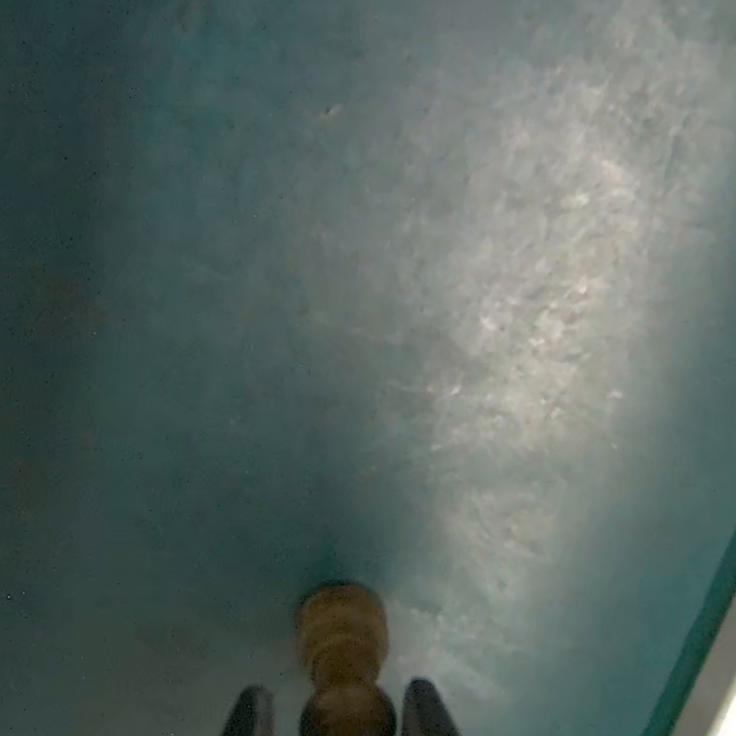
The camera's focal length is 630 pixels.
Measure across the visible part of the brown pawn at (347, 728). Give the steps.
True span ≈ 1.3 cm
Edges: (300, 730), (394, 727)
Span in the image = √((394 - 300)² + (730 - 727)²) = 94 px
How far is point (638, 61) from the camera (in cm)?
9.8
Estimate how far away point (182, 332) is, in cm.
10.4
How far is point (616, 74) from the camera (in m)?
0.10
